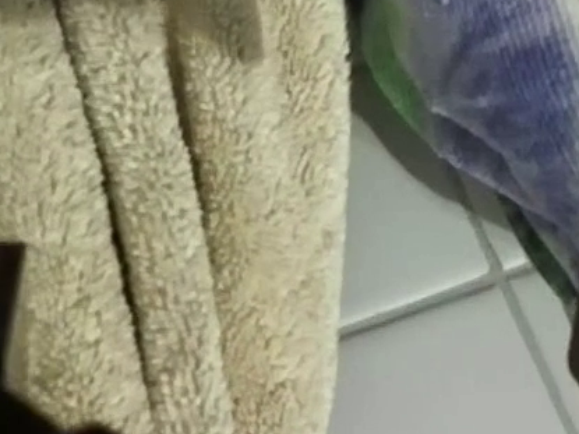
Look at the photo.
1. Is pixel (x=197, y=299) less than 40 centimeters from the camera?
yes
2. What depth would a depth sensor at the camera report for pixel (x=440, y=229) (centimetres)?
30.4
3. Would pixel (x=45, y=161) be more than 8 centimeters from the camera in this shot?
yes
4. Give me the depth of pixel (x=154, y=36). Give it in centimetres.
22.1
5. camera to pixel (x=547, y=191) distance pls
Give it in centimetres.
21.9
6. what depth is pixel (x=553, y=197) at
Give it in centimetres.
21.9
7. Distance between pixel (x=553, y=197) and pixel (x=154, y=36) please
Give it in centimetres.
8.9
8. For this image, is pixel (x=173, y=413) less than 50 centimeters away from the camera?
yes
